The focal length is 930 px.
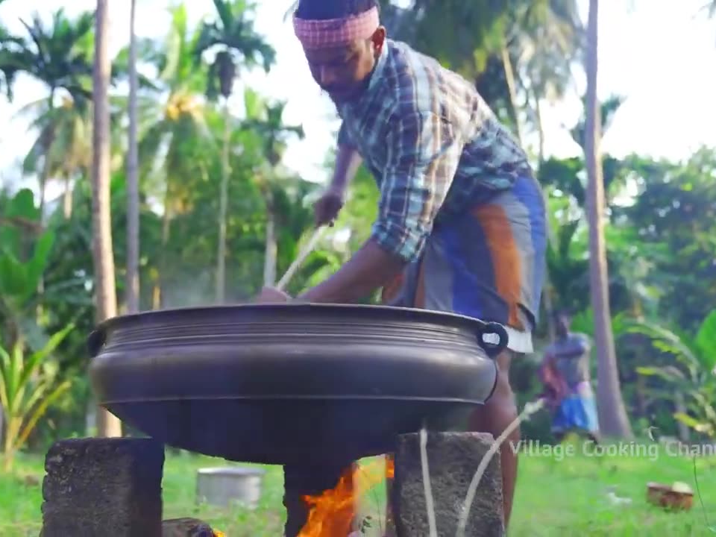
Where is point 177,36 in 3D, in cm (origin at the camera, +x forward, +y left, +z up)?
(2418, 474, 610)

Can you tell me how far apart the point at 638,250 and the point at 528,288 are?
78.1 ft

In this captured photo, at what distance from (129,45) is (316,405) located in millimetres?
14881

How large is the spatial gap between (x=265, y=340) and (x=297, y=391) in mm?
110

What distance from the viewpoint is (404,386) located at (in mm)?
1728

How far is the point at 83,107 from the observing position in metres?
21.2

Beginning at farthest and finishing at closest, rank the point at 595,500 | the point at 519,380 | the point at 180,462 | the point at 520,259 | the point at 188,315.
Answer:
1. the point at 519,380
2. the point at 180,462
3. the point at 595,500
4. the point at 520,259
5. the point at 188,315

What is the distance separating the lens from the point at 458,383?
1815 mm

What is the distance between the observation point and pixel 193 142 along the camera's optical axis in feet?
74.9

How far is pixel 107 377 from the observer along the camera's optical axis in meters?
1.85

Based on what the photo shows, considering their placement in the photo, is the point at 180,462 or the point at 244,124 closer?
the point at 180,462

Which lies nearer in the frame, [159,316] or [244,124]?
[159,316]

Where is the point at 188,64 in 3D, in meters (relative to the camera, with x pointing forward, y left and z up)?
(23.73, 4.38, 5.27)

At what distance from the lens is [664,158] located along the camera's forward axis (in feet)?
96.6

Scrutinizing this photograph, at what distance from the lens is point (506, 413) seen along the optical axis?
2.35 meters

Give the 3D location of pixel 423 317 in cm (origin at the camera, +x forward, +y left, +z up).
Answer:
(180, -13, -9)

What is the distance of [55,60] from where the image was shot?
738 inches

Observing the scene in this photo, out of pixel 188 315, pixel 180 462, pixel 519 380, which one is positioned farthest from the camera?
pixel 519 380

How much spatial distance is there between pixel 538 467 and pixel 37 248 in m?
7.70

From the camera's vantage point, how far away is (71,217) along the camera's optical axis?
16813 mm

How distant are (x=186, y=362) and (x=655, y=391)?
19.2m

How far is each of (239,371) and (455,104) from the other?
0.93 meters

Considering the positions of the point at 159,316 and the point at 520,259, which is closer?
the point at 159,316
